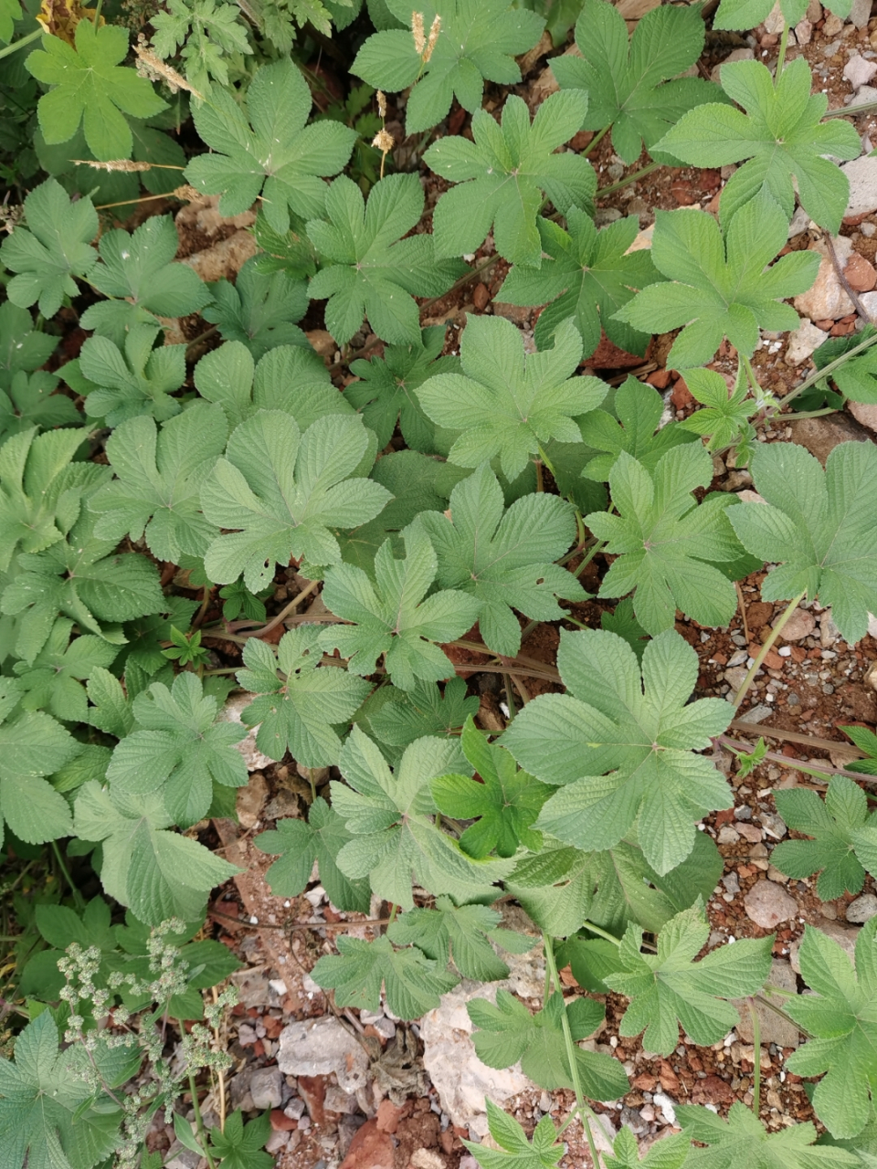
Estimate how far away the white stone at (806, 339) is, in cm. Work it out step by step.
Edges: (816, 326), (786, 362)
Real size ≈ 2.2 cm
Apparent size = √((816 − 786)² + (362 − 326)²) = 47 px
Focal length ≈ 1280 px
Depth = focal length × real size ÷ apparent size = 1280 × 2.2 ÷ 47 = 59.9 cm
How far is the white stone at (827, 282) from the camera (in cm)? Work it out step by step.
Edges: (823, 239), (823, 319)
Real size ≈ 3.8 cm
Apparent size = 319 − 239 = 80 px
Depth = focal length × real size ÷ apparent size = 1280 × 3.8 ÷ 80 = 60.8 cm
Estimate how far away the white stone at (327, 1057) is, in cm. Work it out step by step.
Edges: (276, 1056), (368, 1057)
Real size ≈ 4.9 cm
Apparent size = √((368 − 276)² + (1057 − 1056)²) = 92 px
Depth = focal length × real size ÷ apparent size = 1280 × 4.9 ÷ 92 = 68.2 cm
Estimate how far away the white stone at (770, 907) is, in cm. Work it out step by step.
Edges: (757, 881), (793, 917)
Real size ≈ 2.4 cm
Apparent size = √((793 − 757)² + (917 − 881)²) = 51 px
Depth = focal length × real size ÷ apparent size = 1280 × 2.4 ÷ 51 = 60.2 cm
